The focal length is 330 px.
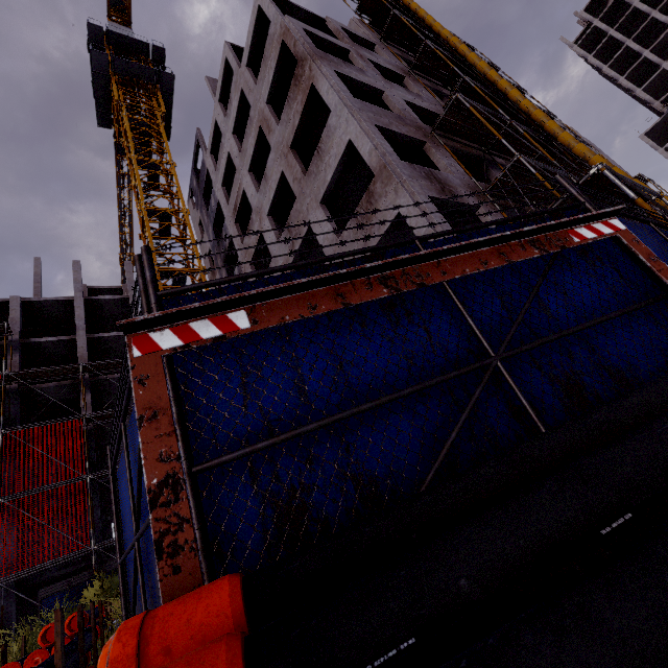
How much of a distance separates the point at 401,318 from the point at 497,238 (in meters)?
0.85

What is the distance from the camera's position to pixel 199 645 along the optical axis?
3.13 ft

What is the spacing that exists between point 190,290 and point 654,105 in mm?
84872

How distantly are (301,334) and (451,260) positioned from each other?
1.12 meters

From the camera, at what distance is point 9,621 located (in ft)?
57.1

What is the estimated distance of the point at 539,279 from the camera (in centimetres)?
266

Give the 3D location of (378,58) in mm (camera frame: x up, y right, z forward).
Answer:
(15530, 2505, 18859)

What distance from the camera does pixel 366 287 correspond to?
6.64 feet

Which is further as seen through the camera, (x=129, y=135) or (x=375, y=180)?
(x=129, y=135)

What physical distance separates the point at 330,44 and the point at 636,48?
73630mm

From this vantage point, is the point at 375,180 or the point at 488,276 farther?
the point at 375,180

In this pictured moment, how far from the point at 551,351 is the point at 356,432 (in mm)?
1597

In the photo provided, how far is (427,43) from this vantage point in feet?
61.0

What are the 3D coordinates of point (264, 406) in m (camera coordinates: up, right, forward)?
(-0.42, -0.40, 1.94)

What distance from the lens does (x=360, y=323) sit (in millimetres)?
2287

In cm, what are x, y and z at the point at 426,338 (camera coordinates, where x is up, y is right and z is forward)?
(-3, 63, 229)

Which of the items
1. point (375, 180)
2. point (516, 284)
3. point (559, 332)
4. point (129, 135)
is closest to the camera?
point (559, 332)

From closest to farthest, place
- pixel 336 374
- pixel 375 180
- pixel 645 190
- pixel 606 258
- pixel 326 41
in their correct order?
pixel 336 374
pixel 606 258
pixel 645 190
pixel 375 180
pixel 326 41

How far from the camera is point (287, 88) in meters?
18.0

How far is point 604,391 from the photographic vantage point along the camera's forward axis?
7.46 ft

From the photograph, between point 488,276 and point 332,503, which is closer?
point 332,503

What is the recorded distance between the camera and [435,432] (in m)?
2.00

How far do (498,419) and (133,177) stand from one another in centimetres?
2848
